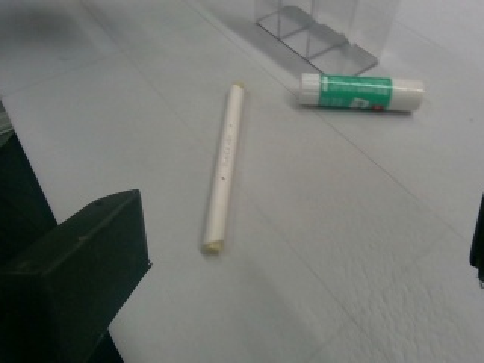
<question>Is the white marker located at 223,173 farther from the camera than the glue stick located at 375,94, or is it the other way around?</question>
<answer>glue stick</answer>
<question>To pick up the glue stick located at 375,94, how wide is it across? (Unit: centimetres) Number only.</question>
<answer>2.3</answer>
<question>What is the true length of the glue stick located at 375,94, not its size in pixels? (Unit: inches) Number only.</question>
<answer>3.8</answer>
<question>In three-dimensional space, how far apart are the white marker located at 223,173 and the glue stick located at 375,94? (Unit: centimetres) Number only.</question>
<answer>13.4</answer>
